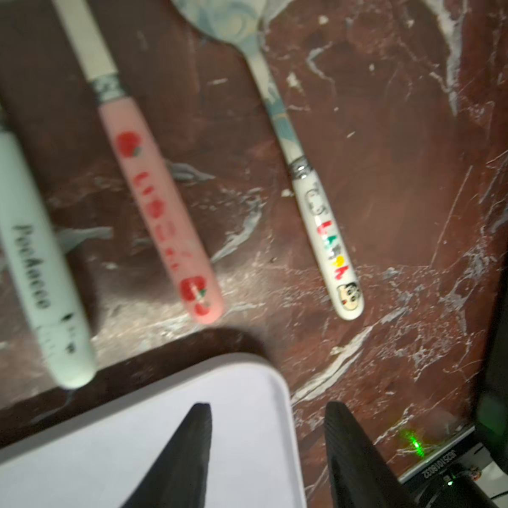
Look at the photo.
For pointing at the spoon at column 227, row 20, the required shift in the wrist image is up.
To land the fingertips on the pink strawberry-printed handle at column 162, row 207, translate the gripper 0.034 meters left, 0.058 meters up and 0.028 meters forward.
The left/right displacement of the spoon at column 227, row 20 relative to the tool tip is 0.013 meters left.
